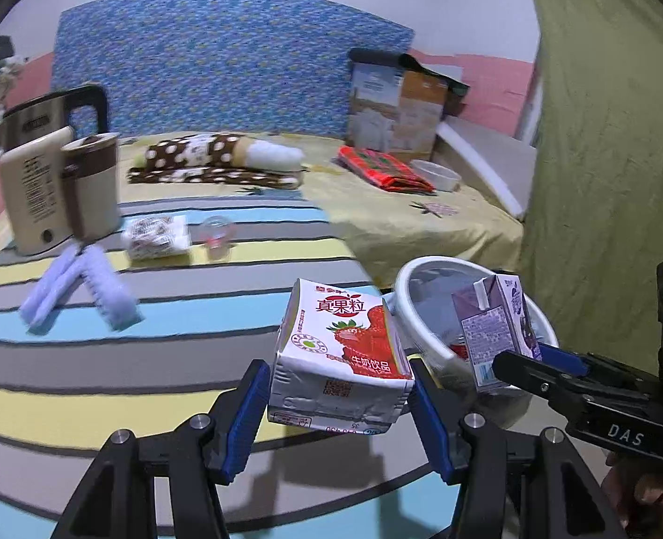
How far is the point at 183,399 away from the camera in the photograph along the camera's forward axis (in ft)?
0.56

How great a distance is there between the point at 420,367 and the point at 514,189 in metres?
1.19

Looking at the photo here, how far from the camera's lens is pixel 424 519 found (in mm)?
125

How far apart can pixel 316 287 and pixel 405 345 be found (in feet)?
0.49

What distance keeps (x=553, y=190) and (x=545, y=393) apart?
107.2 centimetres

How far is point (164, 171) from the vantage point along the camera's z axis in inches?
26.36

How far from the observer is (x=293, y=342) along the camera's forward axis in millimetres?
100

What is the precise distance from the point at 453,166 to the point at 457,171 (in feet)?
0.12

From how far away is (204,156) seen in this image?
0.69m

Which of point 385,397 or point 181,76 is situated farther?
point 181,76

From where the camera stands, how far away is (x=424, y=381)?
0.09m

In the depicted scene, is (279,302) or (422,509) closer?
(422,509)

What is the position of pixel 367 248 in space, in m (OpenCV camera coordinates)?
(0.085, -0.050, 0.688)

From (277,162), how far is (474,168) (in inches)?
35.94

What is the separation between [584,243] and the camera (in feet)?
2.44

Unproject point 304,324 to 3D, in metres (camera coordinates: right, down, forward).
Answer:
(-0.011, 0.022, 0.114)

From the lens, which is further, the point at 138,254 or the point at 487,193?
the point at 487,193

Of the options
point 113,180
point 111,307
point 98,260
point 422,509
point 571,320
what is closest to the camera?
point 422,509

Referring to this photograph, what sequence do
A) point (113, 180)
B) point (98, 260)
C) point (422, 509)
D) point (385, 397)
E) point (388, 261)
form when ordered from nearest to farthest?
point (385, 397) → point (422, 509) → point (98, 260) → point (113, 180) → point (388, 261)

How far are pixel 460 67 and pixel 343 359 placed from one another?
171.8 centimetres

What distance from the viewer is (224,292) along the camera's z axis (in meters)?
0.27

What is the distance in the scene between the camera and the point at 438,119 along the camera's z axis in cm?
122.7

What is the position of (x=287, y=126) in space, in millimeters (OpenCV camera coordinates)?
(-236, -759, 1378)
